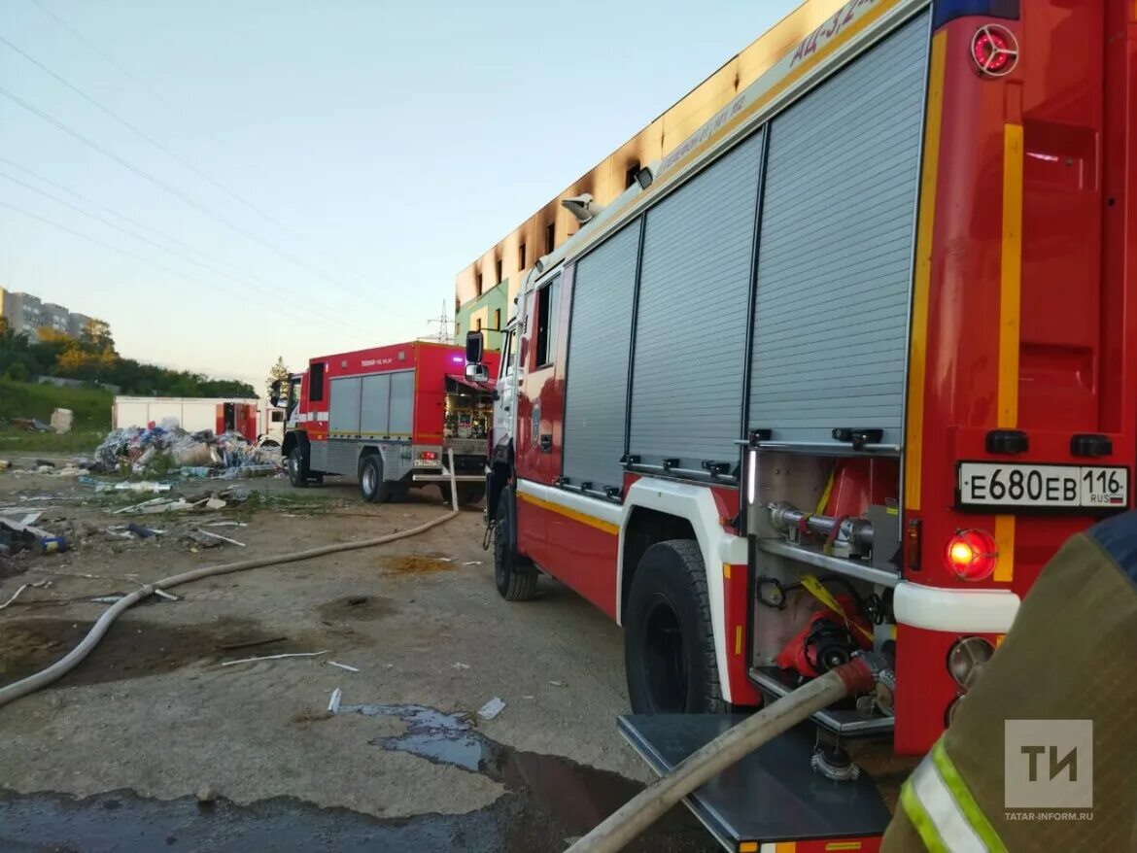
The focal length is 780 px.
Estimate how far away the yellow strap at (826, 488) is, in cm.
296.9
